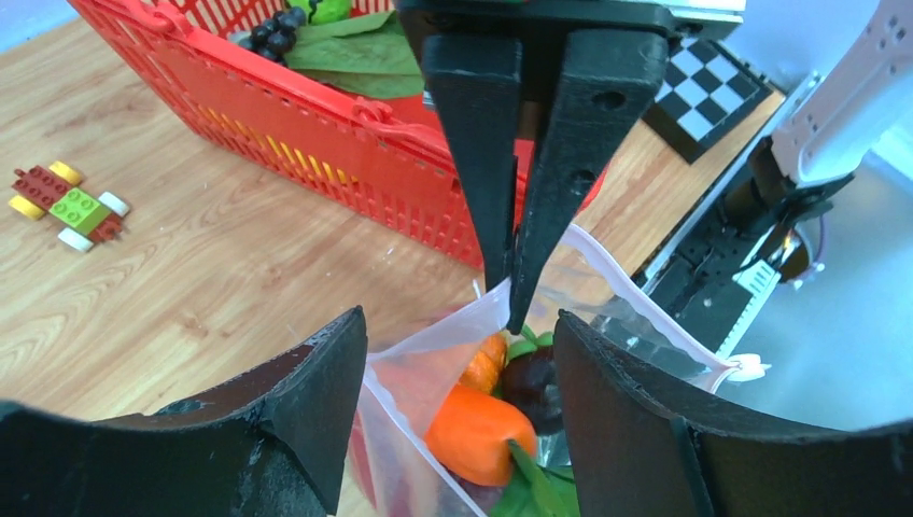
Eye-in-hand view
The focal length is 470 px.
With a tolerance of 0.04 metres, is the gripper pointed at the food @ (x=477, y=422)?
no
Report the depth value at the food @ (x=477, y=422). Tell me briefly.
Maybe 0.224 metres.
Give the straight-line distance between the red basket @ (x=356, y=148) and the tool tip. Answer in a sentence.
I'd put it at 0.246 metres.
